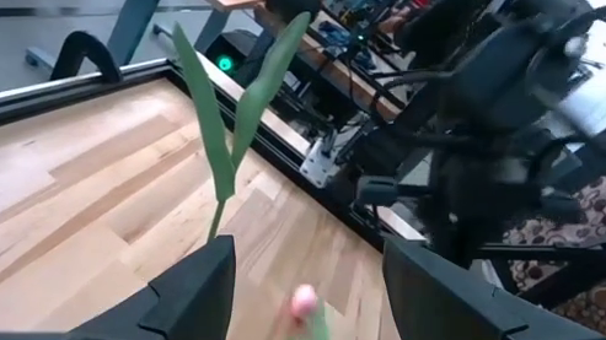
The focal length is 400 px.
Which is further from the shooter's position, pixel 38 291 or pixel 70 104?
pixel 70 104

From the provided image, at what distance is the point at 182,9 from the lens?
10.872 feet

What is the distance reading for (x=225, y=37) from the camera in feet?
7.013

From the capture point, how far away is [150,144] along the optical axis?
1.721 feet

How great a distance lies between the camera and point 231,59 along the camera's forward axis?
211.9cm

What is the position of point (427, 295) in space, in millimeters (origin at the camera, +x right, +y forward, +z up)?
(25, 82, -26)

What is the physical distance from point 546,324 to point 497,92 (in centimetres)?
24.7

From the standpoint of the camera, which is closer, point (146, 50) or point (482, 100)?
point (482, 100)

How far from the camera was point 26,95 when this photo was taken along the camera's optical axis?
1.385 ft

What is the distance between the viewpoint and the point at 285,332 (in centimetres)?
43.6

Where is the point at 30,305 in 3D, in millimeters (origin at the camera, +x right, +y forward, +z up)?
(-213, 291, -106)

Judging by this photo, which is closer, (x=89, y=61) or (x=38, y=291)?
(x=38, y=291)

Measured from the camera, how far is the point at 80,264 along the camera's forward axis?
34.2 centimetres

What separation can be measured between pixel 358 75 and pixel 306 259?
1.254 m

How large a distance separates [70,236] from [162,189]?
0.135m

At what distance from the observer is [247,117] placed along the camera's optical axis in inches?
9.10

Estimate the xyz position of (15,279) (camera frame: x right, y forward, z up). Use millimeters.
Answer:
(-230, 298, -87)

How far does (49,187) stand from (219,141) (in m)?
0.253

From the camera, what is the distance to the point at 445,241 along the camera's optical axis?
1.177 ft

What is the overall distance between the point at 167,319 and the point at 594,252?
72.5 centimetres

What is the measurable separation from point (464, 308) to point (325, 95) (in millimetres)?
1732

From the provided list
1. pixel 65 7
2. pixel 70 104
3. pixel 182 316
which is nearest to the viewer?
pixel 182 316

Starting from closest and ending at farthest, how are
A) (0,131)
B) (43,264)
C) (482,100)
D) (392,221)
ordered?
(482,100), (43,264), (0,131), (392,221)
